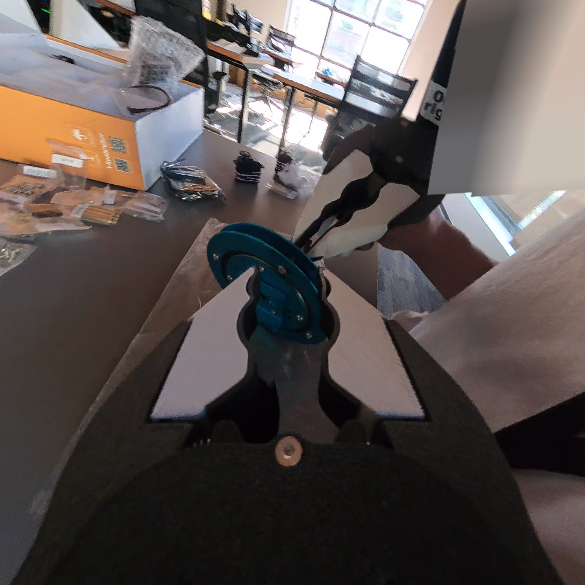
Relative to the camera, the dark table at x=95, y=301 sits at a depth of 219 millimetres.
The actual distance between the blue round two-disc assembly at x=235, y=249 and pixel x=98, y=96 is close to 431 millimetres.
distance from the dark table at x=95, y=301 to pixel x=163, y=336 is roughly 70 millimetres
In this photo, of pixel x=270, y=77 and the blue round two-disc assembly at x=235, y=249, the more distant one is pixel x=270, y=77.
